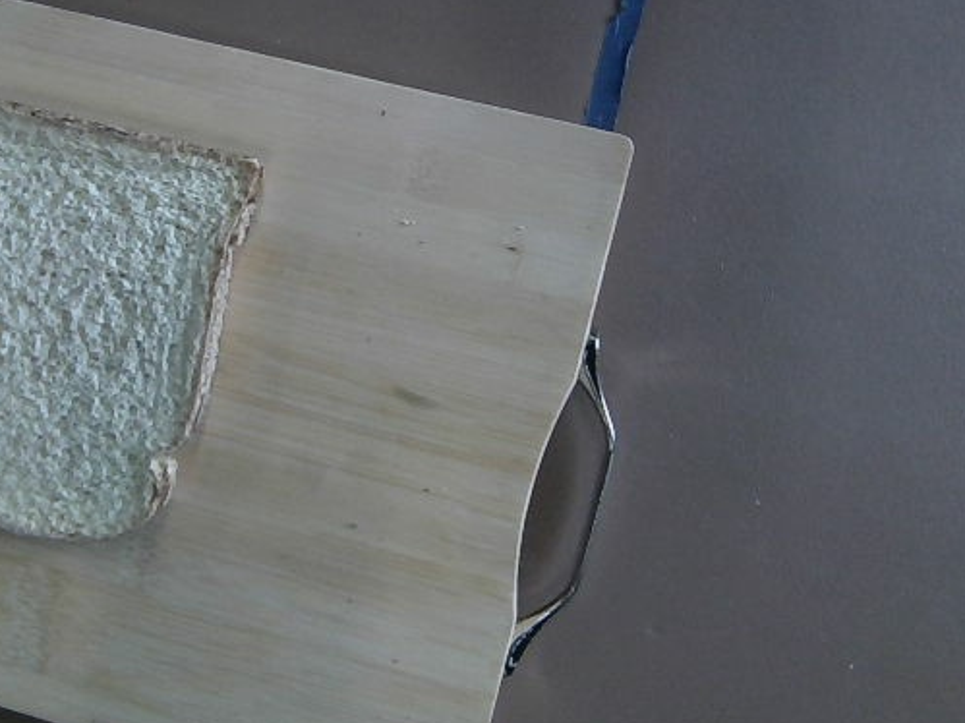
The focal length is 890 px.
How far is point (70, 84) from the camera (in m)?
0.31
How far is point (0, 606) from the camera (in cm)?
31.5
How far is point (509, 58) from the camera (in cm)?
30.5
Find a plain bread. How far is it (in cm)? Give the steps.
Pixel: (68, 314)
Edges: (10, 530), (103, 126)
Span in pixels = sqrt((103 - 10)^2 + (530 - 126)^2) = 415 px
Real span: about 14.3 cm
Distance from the camera = focal length * real span / span in pixels = 890 * 14.3 / 415 = 30.7 cm
